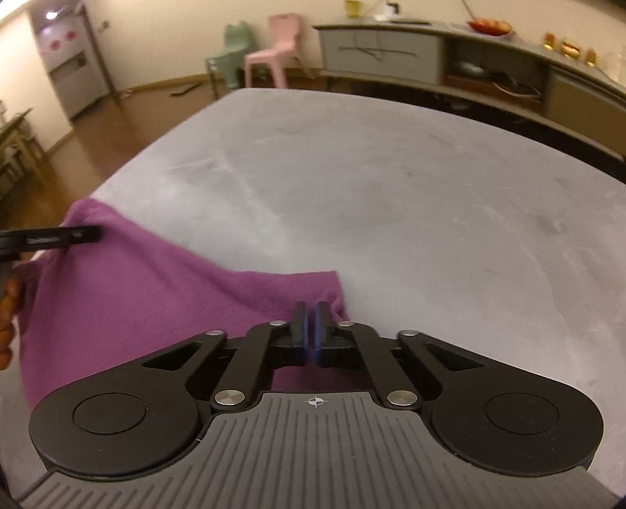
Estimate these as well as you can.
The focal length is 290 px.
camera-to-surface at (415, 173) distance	26 cm
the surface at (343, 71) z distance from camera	135 cm
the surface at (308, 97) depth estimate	40 cm
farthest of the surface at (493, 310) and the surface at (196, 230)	the surface at (196, 230)
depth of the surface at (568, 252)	18 cm
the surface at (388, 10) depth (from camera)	112 cm
